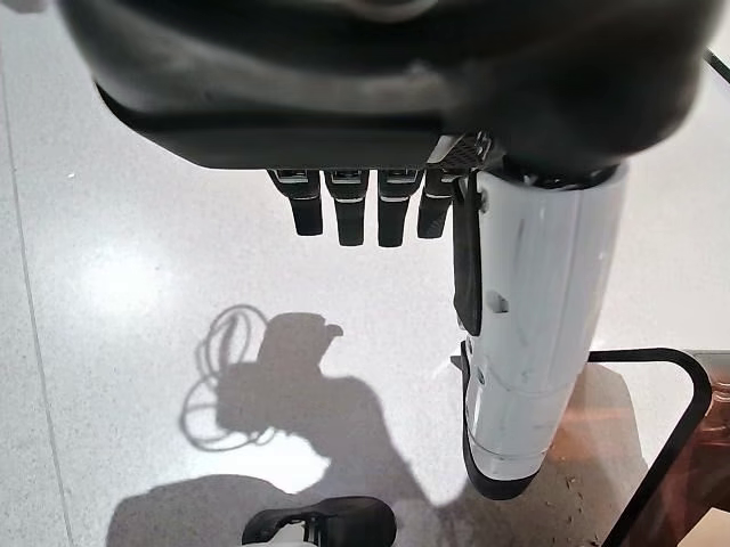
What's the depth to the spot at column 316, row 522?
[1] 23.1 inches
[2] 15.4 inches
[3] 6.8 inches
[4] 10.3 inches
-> [2] 15.4 inches
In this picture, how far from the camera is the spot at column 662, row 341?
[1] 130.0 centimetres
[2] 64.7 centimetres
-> [2] 64.7 centimetres
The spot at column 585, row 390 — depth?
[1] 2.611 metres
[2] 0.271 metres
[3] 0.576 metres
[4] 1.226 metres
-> [3] 0.576 metres
